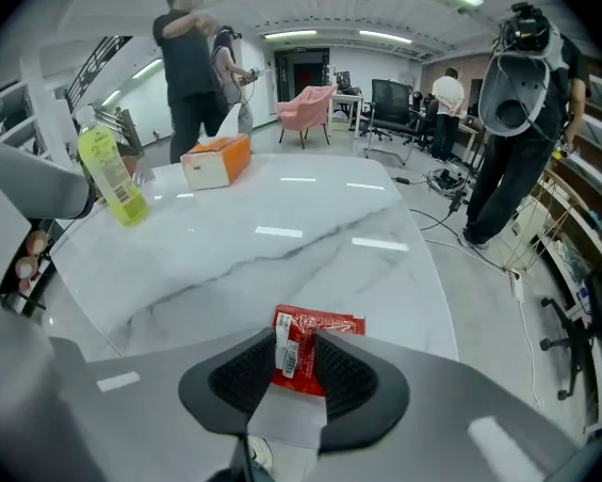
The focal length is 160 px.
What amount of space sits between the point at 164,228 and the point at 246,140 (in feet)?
0.828

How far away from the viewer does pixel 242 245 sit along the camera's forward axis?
169 mm

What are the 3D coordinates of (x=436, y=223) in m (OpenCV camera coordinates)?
(0.893, -0.125, 0.891)

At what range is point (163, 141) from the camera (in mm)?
3564

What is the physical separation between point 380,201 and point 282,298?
0.671ft

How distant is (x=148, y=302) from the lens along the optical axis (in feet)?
0.383

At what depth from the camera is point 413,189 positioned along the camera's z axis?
1.217 meters

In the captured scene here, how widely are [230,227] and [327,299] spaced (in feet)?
0.471

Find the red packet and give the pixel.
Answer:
(311, 344)

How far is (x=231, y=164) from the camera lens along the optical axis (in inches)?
10.64

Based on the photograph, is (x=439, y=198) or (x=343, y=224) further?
(x=439, y=198)

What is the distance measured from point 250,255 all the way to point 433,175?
192.0cm

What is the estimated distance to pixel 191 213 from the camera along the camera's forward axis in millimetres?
219

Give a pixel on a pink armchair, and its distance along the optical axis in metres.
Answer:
(305, 109), 1.688 metres

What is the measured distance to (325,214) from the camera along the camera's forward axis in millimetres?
206

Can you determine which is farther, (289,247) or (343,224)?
(343,224)

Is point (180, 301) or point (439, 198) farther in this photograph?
point (439, 198)

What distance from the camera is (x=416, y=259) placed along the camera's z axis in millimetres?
153

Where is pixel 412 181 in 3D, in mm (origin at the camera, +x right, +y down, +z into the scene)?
(1069, -574, 1335)
